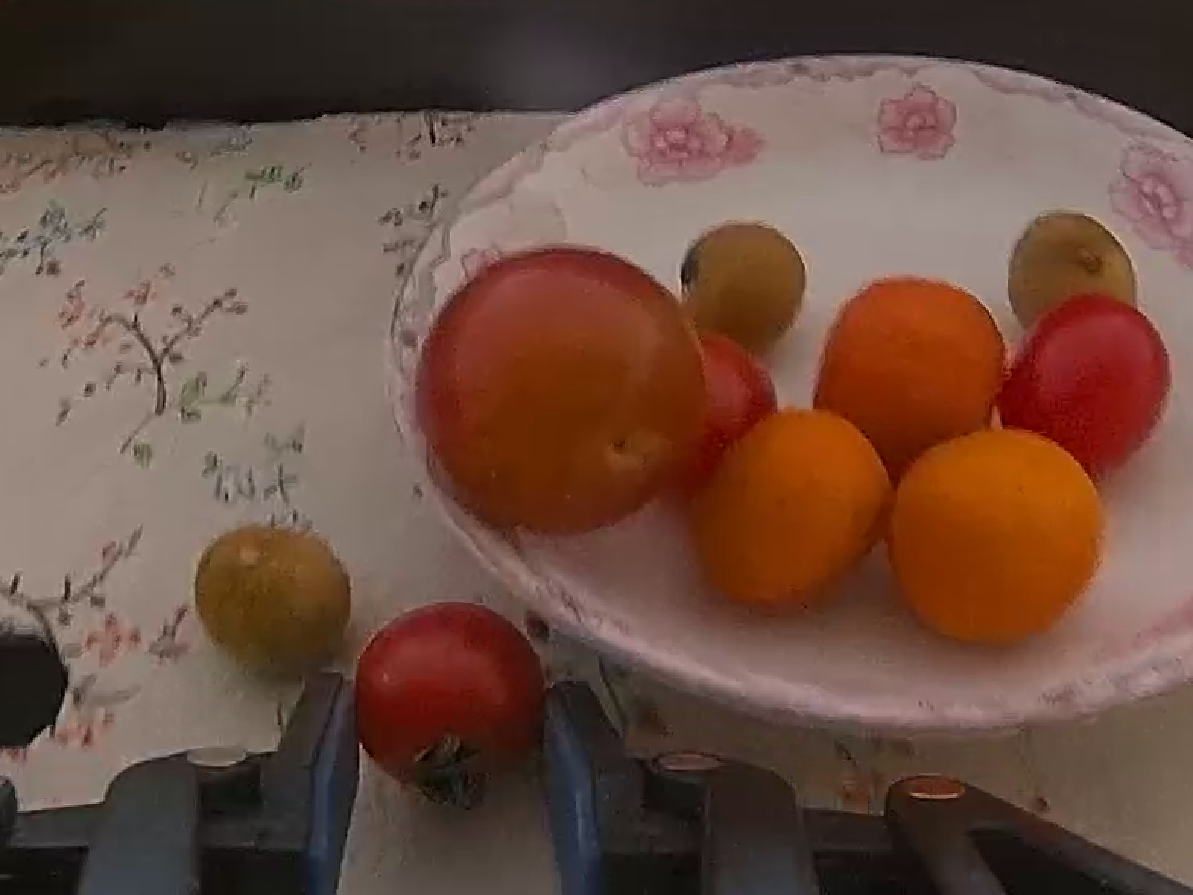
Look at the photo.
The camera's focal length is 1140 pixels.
Which is the narrower of the two in the real world, the large red tomato located at 561,385 or the brownish round fruit located at 272,597? Answer: The brownish round fruit.
Which way must the large red tomato located at 561,385 move to reach the brownish round fruit located at 272,597, left or right? Answer: Left.
To be placed on the large red tomato located at 561,385, does the brownish round fruit located at 272,597 have to go down or up in the frame? Answer: Up.
In image coordinates, must the large red tomato located at 561,385 move up or down to reach the small red tomato located at 450,696? Answer: Down.
